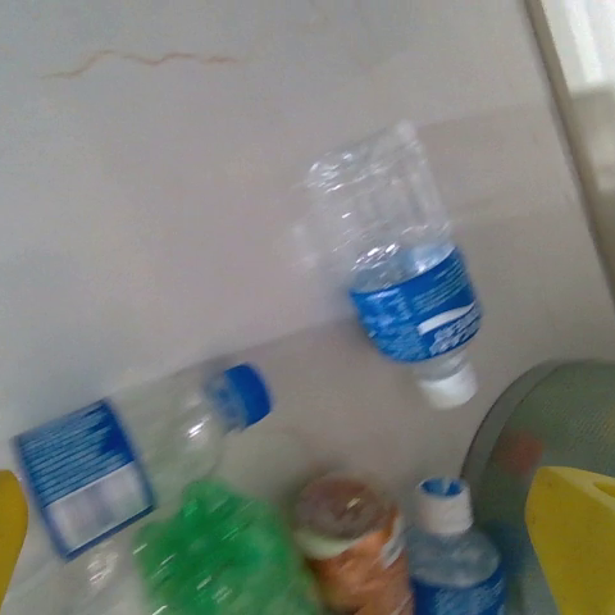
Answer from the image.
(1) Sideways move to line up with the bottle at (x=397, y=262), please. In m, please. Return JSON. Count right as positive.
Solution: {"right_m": 0.064}
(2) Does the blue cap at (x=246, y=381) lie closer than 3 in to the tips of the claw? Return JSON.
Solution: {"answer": false}
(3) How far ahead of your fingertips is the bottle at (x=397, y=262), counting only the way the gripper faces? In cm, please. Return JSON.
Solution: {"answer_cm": 16.9}
